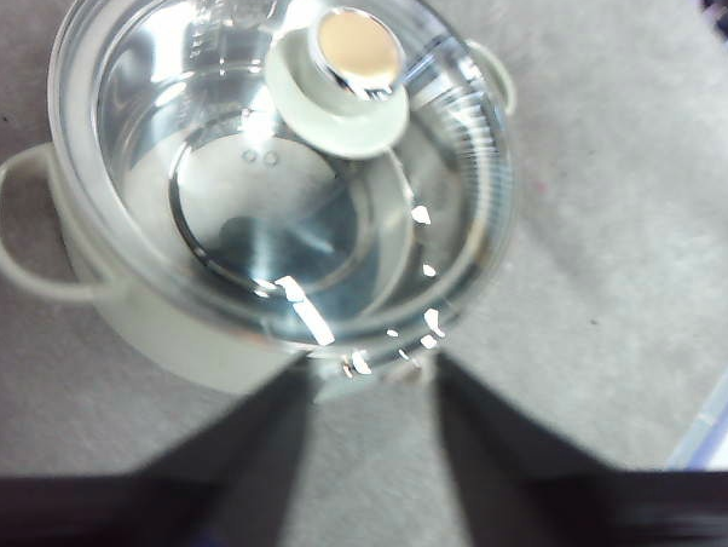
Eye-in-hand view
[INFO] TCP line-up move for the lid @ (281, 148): Left by 67 mm; up by 6 mm
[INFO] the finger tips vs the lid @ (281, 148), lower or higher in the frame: Lower
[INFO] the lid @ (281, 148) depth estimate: 399 mm
